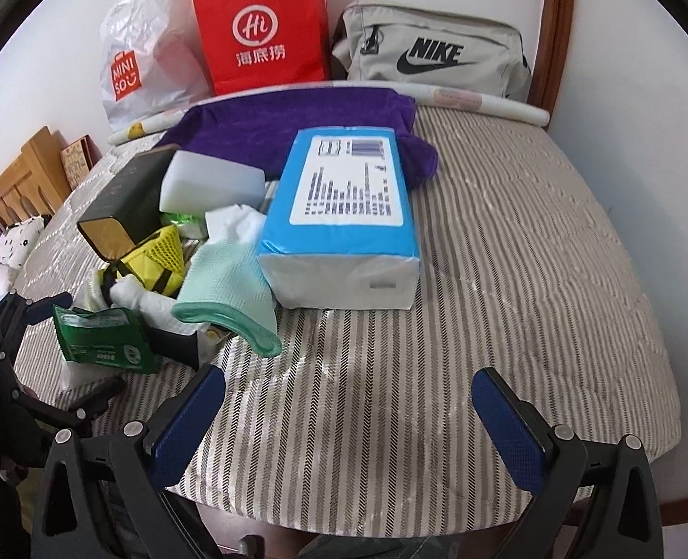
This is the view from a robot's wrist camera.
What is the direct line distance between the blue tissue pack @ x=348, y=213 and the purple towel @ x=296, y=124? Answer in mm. 281 millimeters
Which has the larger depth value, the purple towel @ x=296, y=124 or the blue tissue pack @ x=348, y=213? The purple towel
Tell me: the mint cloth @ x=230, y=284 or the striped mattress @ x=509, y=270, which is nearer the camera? The mint cloth
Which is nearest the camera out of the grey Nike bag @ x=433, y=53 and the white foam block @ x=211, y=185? The white foam block
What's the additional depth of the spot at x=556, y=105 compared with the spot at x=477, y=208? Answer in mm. 190 millimeters
